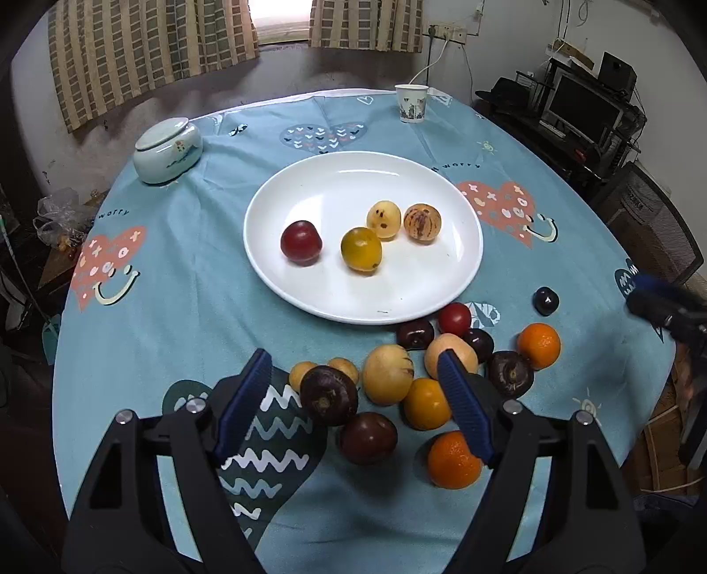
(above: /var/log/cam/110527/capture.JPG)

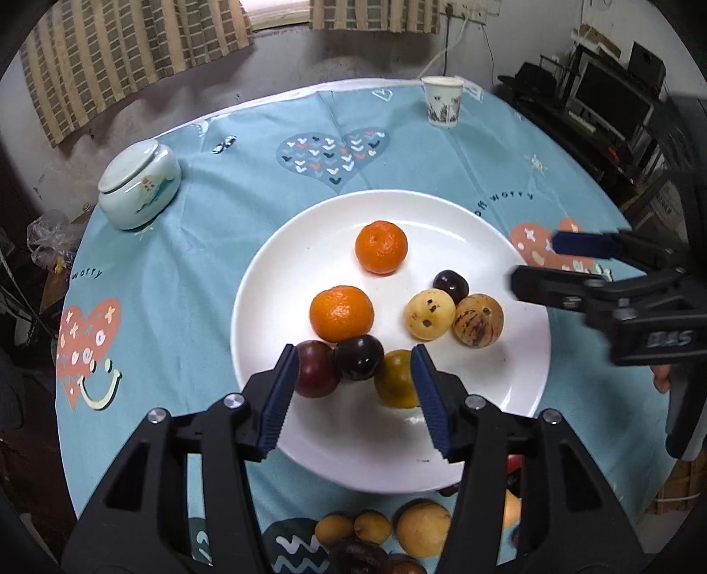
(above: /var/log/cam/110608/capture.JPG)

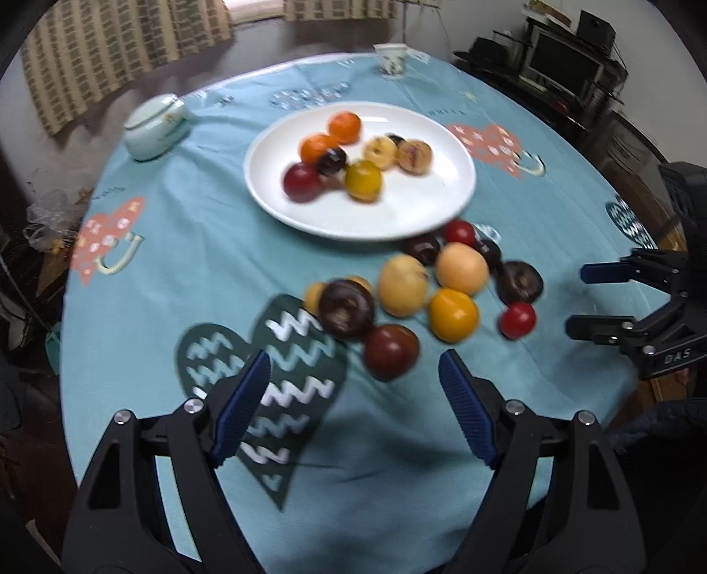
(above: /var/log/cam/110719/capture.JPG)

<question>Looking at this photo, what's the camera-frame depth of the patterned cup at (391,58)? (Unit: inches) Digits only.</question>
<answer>16.8</answer>
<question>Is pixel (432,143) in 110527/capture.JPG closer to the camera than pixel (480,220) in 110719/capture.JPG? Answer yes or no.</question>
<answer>No</answer>
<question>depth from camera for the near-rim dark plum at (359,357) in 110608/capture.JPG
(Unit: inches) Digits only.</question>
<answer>6.3</answer>
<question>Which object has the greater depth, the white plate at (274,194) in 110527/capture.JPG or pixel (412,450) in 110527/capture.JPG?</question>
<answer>white plate at (274,194) in 110527/capture.JPG</answer>
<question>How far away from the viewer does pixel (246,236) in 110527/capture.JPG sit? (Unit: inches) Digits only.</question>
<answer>9.7</answer>
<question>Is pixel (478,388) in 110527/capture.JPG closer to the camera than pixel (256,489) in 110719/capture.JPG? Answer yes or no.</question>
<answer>Yes</answer>
